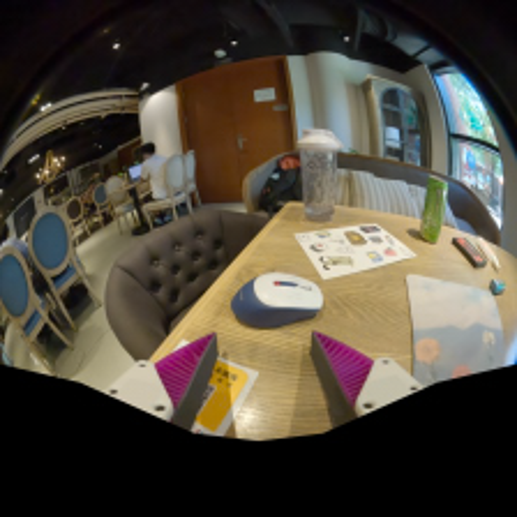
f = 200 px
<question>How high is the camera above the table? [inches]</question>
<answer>7.6</answer>
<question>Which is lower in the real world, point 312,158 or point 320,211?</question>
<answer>point 320,211</answer>
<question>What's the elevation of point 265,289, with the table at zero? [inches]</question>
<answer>1.3</answer>
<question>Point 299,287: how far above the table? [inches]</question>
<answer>1.2</answer>
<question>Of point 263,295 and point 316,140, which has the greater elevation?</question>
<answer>point 316,140</answer>
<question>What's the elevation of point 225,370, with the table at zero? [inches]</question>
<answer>0.0</answer>
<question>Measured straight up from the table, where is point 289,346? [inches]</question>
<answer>0.0</answer>
